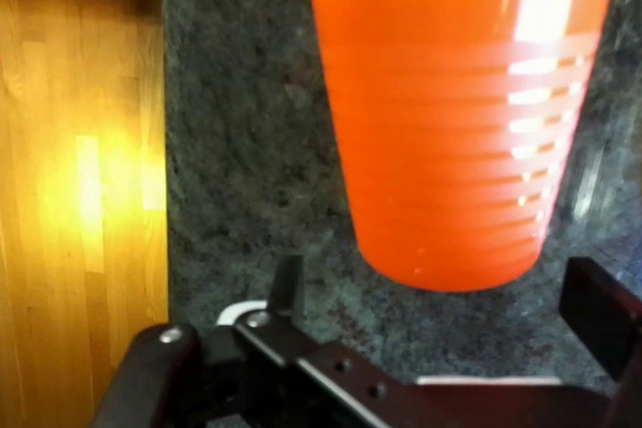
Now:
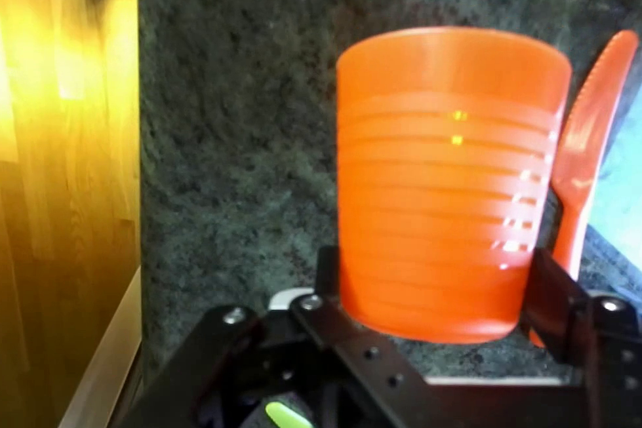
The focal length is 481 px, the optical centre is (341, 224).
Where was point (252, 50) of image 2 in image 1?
[280, 64]
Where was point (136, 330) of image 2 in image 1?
out of view
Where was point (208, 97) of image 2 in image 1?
[233, 122]
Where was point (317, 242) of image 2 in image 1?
[369, 296]
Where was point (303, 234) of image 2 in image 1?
[350, 285]
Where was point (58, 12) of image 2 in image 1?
[146, 132]
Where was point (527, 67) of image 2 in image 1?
out of view
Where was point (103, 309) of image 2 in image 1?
hidden
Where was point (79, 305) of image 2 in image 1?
hidden
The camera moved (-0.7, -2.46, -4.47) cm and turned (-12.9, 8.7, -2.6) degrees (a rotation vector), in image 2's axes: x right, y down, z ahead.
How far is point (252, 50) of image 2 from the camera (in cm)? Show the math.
Same point in image 1: (280, 64)
Lens distortion: small
Without the rotation = (280, 64) rotated by (12.9, -8.7, 2.6) degrees = (203, -82)
Disparity in y = -82 − 50 = -132 px
Pixels from centre = -82 − 224 = -306 px
Depth = (focal length × move down − pixels from centre × move ahead) ÷ disparity = (481 × (-2.46) − (-306) × (-4.47)) ÷ (-132) = (-1183.26 − 1367.82) ÷ (-132) = -2551.08 ÷ (-132) = 19.3 cm
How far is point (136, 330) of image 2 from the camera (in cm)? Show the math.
Same point in image 1: out of view, so can't triangulate
Estimated depth ≈ 76.8 cm
